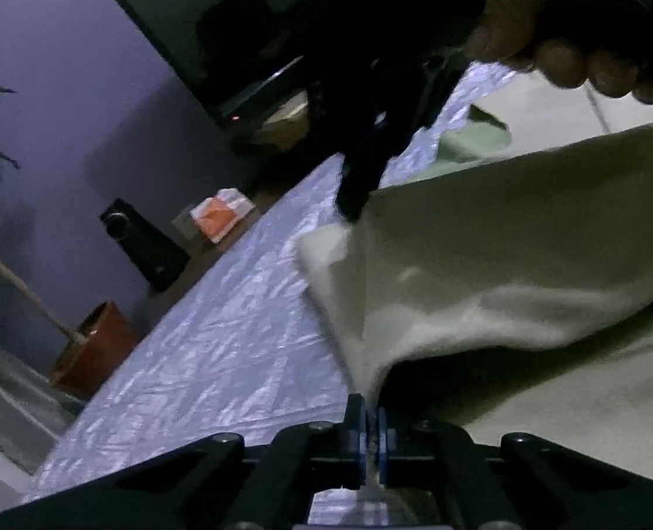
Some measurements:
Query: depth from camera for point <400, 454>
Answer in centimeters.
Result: The depth of point <400, 454> is 9.6 centimeters.
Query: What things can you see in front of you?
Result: cloth, grippers, a hand, potted plant, black speaker, orange-and-white packet, dark screen
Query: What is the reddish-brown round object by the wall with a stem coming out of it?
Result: a plant pot
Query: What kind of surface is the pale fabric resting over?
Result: a shiny, wrinkled, light purple covering, like a bedspread
